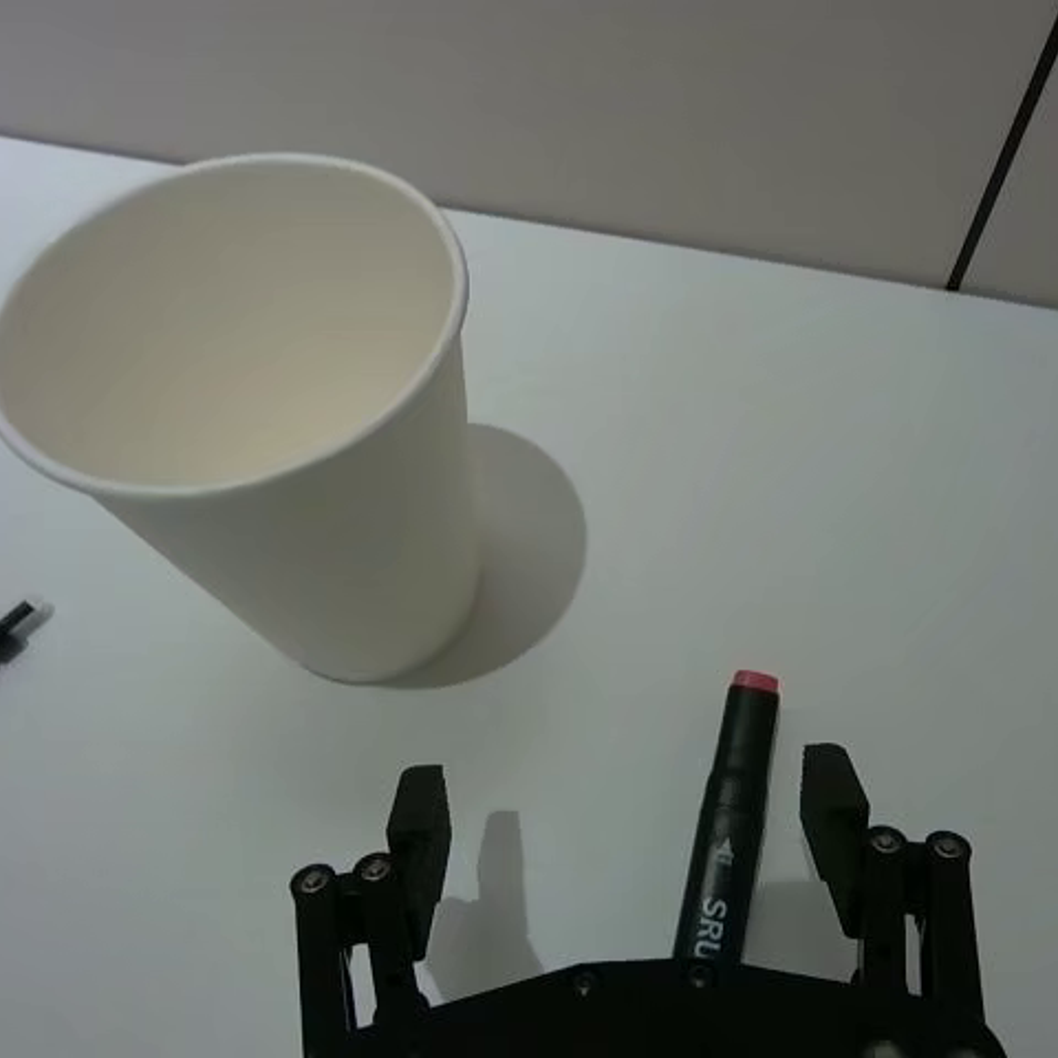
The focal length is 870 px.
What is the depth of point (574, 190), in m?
0.315
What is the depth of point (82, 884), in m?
0.219
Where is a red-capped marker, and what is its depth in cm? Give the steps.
Pixel: (730, 847)
Edges: (702, 813), (762, 824)
Apparent size = √((762 − 702)² + (824 − 813)²) = 61 px
Real size ≈ 1.5 cm
Distance from the camera = focal length × real size / apparent size = 870 × 1.5 / 61 = 21.4 cm
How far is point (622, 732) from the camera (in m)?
0.233
